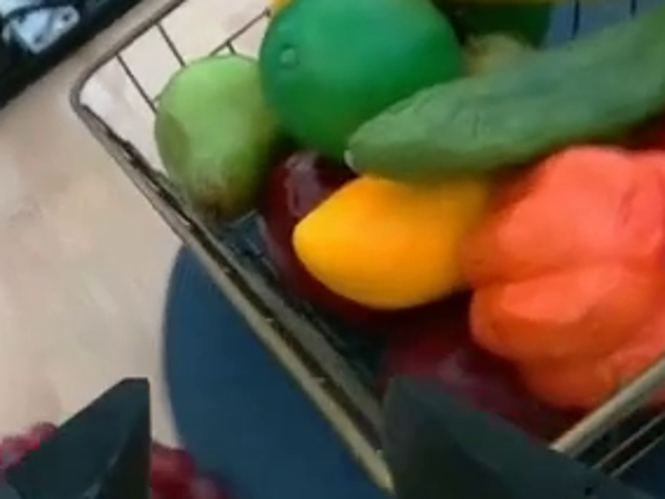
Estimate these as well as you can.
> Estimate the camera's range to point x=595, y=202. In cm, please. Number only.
22.5
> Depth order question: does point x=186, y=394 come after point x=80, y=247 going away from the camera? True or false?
False.
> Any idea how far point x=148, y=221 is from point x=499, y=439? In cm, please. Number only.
40.5
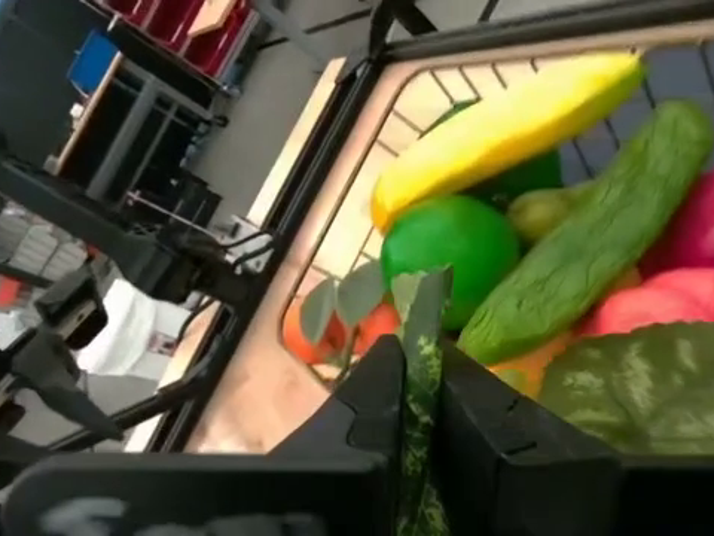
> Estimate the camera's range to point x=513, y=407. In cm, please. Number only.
6.9
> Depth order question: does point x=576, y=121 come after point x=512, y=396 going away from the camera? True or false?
True.
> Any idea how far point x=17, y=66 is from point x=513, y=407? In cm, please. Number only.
481.5
